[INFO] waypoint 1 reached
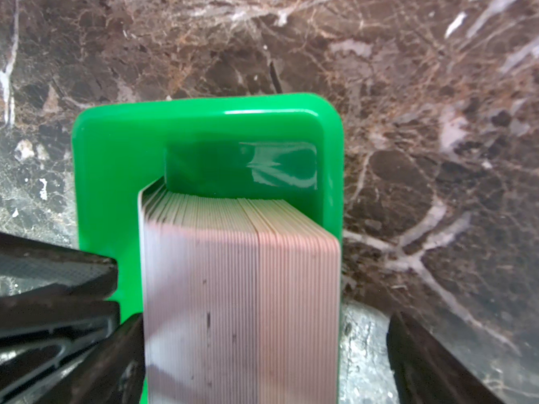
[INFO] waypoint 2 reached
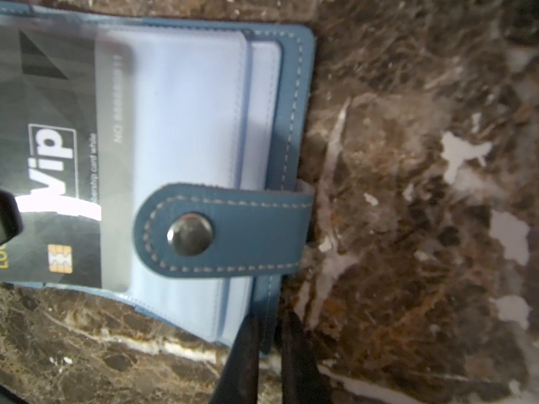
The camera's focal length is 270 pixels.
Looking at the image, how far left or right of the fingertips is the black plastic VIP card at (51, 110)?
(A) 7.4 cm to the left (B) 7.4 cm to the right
A
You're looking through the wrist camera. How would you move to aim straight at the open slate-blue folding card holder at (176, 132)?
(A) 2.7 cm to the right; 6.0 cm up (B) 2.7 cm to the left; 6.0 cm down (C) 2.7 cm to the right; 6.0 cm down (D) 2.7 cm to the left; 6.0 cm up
D
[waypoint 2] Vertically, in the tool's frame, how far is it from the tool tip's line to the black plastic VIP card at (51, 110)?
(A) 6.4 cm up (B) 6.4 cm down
A
